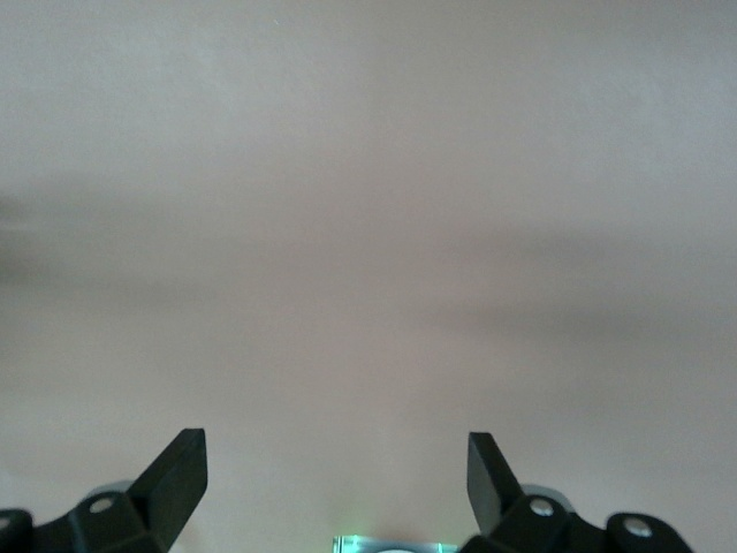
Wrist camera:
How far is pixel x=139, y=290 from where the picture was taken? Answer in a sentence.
The depth is 582 millimetres.

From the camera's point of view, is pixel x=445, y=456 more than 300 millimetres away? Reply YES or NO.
YES

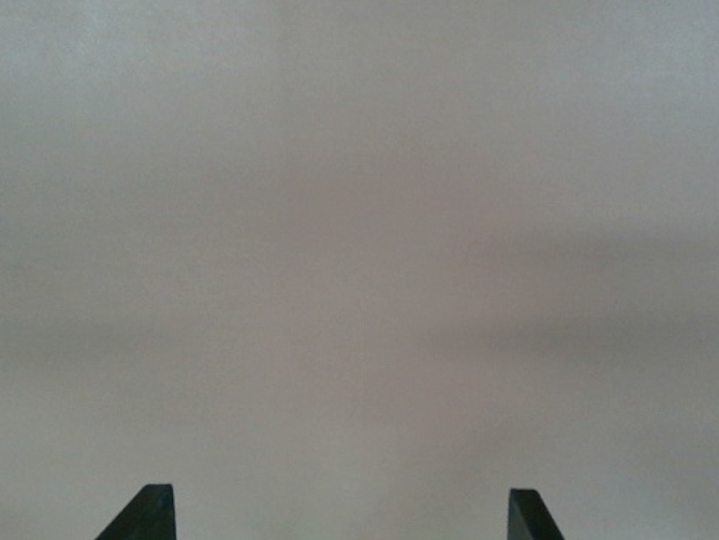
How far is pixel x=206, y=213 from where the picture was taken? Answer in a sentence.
The depth is 561 millimetres.

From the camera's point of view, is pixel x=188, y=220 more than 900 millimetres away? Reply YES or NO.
NO

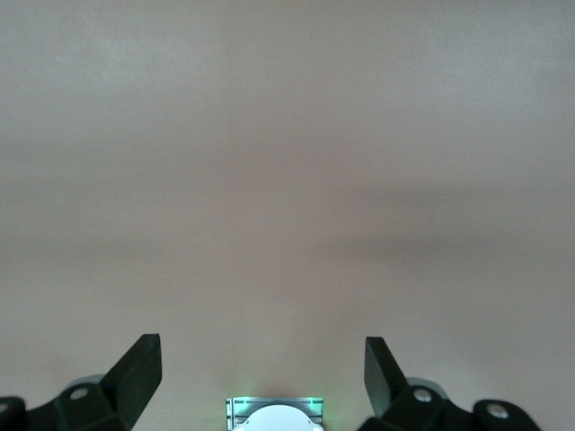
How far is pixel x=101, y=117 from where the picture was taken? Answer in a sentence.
The depth is 525 millimetres.

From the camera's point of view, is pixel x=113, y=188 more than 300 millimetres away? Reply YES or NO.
YES

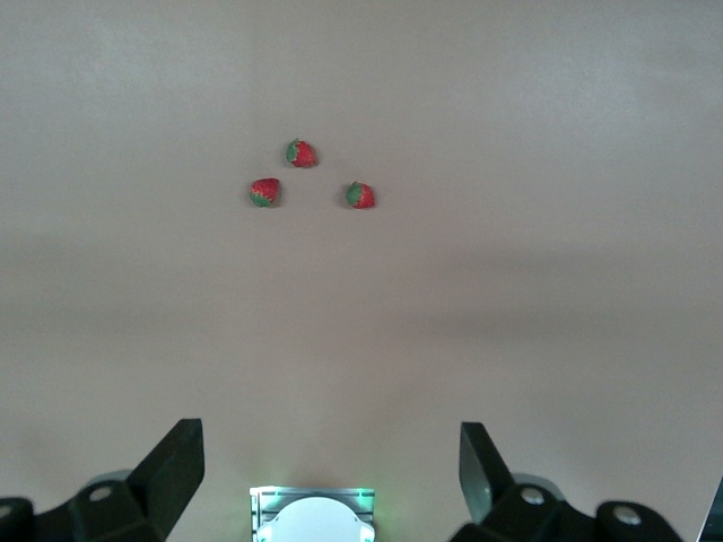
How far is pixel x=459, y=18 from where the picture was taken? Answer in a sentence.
The depth is 504 millimetres.

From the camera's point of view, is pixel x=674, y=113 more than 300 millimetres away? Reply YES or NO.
YES

